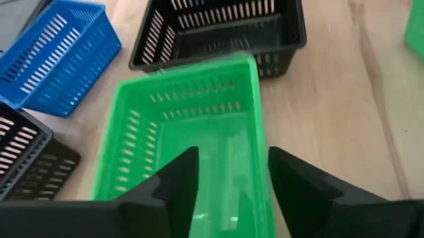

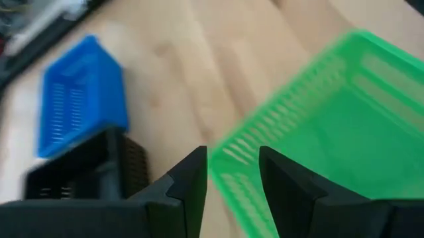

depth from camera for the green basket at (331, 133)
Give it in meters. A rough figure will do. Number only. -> 0.19
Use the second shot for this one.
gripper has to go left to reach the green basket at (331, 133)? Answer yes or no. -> No.
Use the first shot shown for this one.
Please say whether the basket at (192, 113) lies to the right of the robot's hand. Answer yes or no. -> No.
